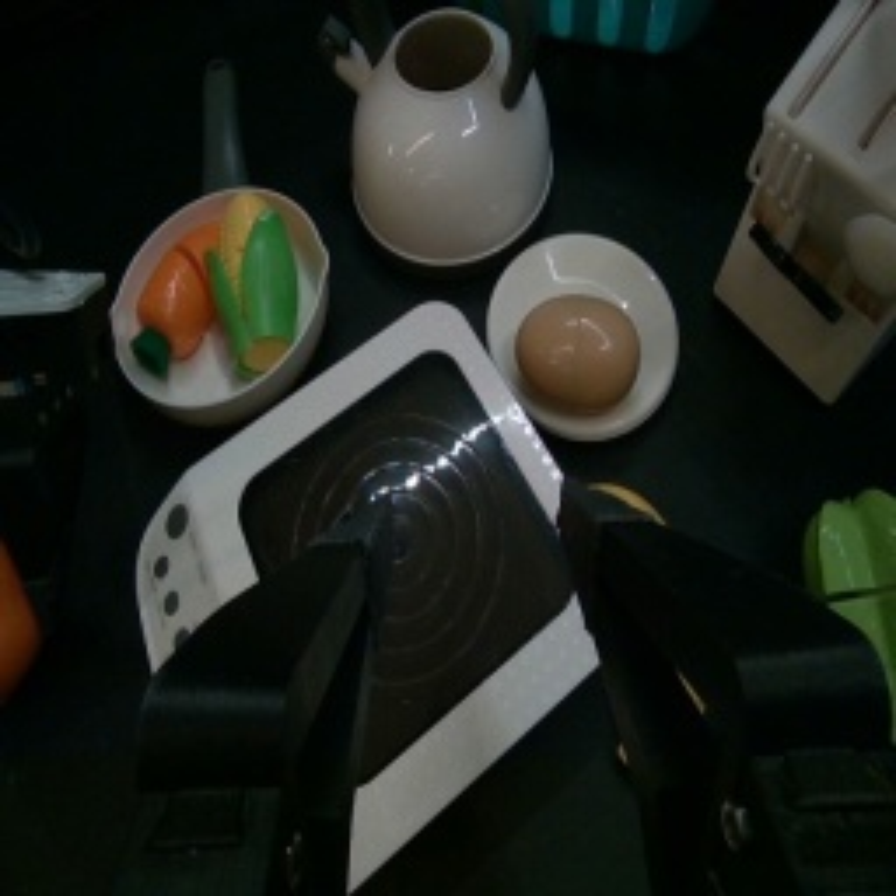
Give the depth of the white teapot relative to the camera. Give it in millimeters. A rough figure will do. Answer: 259 millimeters
Can you estimate how wide the brown egg actually is? Give it in millimeters. A rough figure will do. Answer: 52 millimeters
Estimate depth: the white rack. Give it in millimeters. A rough figure will do. Answer: 187 millimeters
How far does the white rack at (824, 176) sit from the white teapot at (449, 141)? Give it in millimeters. A rough figure will do. Answer: 152 millimeters
